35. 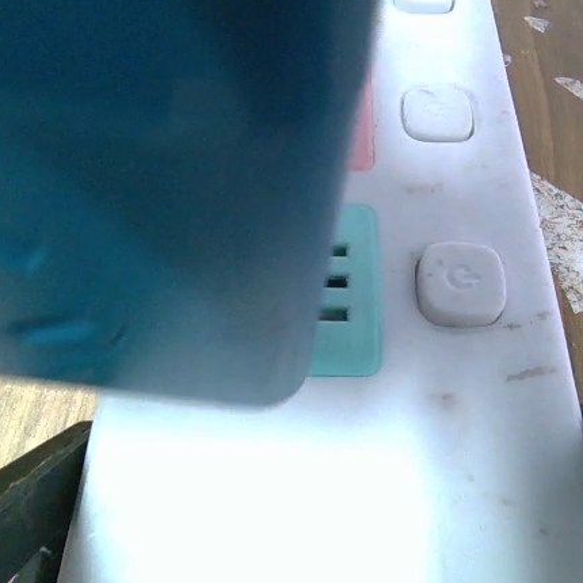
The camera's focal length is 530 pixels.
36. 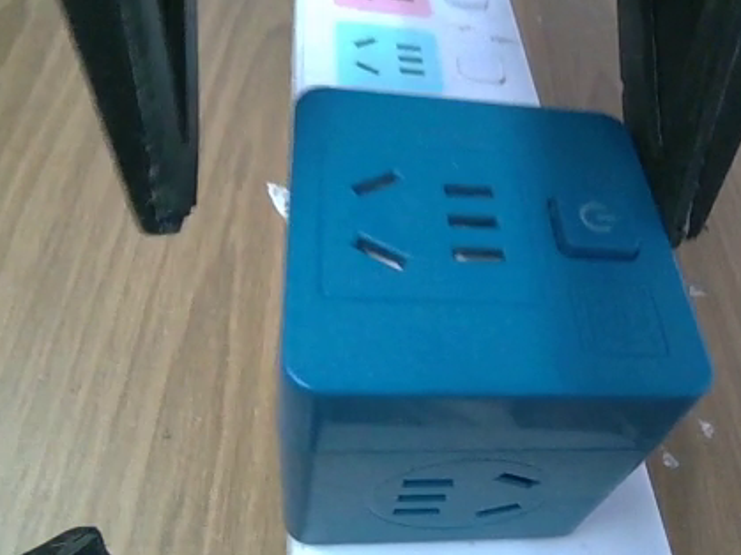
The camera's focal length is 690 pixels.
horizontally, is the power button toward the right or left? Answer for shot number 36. Right.
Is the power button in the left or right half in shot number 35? Right.
